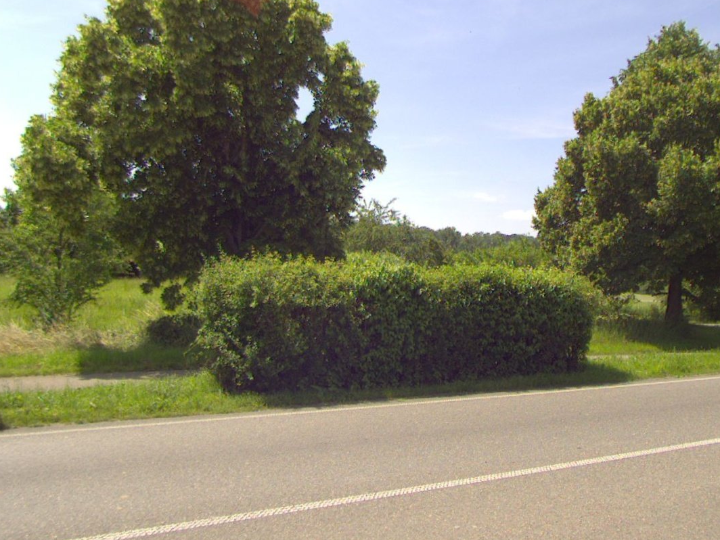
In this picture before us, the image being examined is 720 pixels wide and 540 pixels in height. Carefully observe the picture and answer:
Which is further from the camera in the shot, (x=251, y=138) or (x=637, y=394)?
(x=251, y=138)

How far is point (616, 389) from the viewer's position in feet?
34.2

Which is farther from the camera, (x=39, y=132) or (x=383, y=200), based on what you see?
(x=383, y=200)

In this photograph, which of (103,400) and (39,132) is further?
(39,132)

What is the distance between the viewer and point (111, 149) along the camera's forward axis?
13869 millimetres

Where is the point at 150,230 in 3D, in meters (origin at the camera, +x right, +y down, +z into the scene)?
(-4.65, -0.84, 14.87)

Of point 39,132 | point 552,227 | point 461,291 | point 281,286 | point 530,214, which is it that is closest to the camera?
point 281,286

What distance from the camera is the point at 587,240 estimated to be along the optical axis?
25.2m

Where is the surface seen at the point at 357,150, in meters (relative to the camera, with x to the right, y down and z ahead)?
(-0.05, -2.65, 15.46)

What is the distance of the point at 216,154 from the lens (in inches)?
610

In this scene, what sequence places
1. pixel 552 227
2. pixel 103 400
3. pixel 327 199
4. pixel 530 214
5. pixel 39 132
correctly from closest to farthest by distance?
pixel 103 400
pixel 39 132
pixel 327 199
pixel 552 227
pixel 530 214

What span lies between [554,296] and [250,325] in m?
5.87

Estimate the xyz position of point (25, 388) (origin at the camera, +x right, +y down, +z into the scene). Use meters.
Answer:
(-4.40, 1.49, 8.75)

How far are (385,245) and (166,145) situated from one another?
53.5ft

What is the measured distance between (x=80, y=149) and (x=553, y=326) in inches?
393

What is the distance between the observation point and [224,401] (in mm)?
8536

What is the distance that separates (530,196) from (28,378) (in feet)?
75.8

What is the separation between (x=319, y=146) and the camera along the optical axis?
52.2ft

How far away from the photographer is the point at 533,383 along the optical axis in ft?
36.0

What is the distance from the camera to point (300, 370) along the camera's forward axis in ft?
33.1

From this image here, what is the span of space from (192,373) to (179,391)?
1.33 m

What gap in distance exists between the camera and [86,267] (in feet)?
70.8

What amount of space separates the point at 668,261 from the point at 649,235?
1035 millimetres
